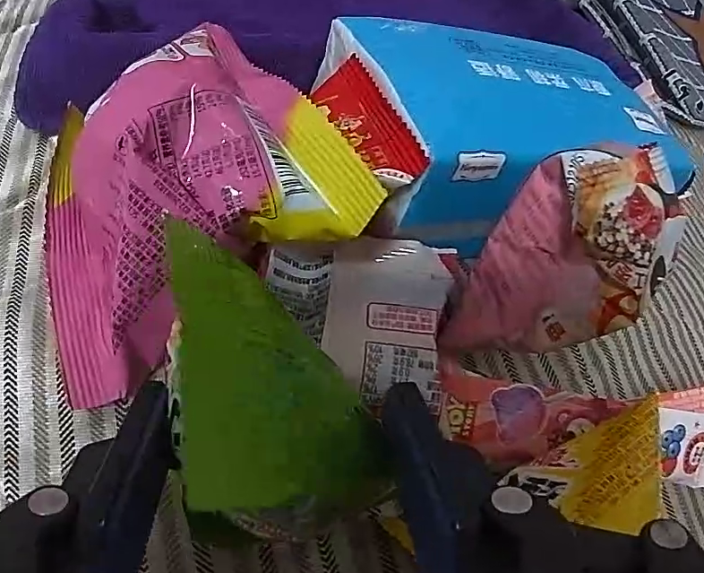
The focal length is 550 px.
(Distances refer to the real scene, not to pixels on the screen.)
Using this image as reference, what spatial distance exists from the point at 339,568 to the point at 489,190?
0.395 feet

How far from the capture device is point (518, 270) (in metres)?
0.163

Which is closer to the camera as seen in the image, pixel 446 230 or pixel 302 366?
pixel 302 366

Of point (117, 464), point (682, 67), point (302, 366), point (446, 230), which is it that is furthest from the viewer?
point (682, 67)

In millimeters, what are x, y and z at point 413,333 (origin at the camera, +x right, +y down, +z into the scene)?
(17, 13, 149)

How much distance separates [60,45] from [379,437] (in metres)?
0.180

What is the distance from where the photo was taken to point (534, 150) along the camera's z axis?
0.169m

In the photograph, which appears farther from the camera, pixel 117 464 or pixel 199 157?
pixel 199 157

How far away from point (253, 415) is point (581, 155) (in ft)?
0.372

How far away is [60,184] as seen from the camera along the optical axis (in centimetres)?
15.3

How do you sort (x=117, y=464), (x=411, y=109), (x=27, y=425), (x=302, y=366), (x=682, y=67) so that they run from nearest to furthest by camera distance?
(x=117, y=464)
(x=302, y=366)
(x=27, y=425)
(x=411, y=109)
(x=682, y=67)

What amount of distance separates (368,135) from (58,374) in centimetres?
11.6

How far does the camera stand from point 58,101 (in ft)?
0.599

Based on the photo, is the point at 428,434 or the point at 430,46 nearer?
the point at 428,434

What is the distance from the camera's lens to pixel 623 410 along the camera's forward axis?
0.464ft

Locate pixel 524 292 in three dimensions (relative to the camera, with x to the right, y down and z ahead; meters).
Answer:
(0.052, 0.002, 0.161)

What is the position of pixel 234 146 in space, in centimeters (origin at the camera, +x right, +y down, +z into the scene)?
(-2.9, -3.5, 13.1)

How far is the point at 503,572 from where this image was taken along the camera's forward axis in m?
0.071

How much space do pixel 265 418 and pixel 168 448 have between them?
2.3 centimetres

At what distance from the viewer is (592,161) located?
0.140m

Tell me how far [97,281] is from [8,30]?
200 mm

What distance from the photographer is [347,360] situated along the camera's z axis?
0.468ft

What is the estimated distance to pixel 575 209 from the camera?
130 millimetres
